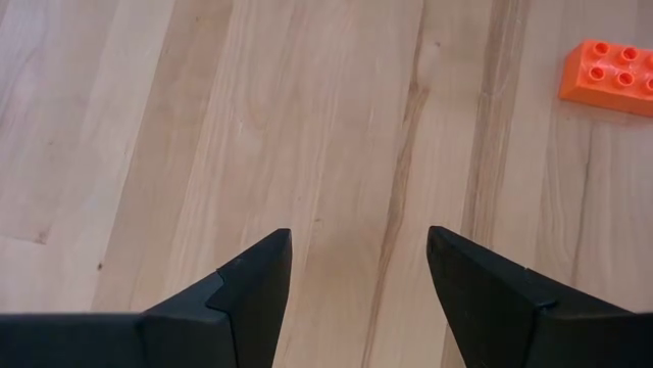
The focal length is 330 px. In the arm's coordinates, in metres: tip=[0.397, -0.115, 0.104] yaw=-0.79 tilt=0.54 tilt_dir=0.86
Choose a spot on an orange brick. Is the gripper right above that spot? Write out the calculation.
Orange brick: at (608, 67)
Where the gripper would land: (353, 248)
Gap right in the image ≈ 0.154 m
Gap up in the image ≈ 0.105 m
Image right, in the arm's axes = (cos(yaw), sin(yaw)) = (cos(-0.79), sin(-0.79)) = (0.704, -0.710)
Image up, in the arm's axes = (-sin(yaw), cos(yaw)) = (0.710, 0.704)
Move = gap right × image right + gap up × image up = 0.154 × (0.704, -0.710) + 0.105 × (0.710, 0.704) = (0.183, -0.035) m
New position = tip + move = (0.397, -0.115) + (0.183, -0.035) = (0.580, -0.150) m
Length of the move = √(0.183² + (-0.035)²) = 0.186 m
Lined up (within 0.02 m)? 0.186 ≥ 0.02, so no
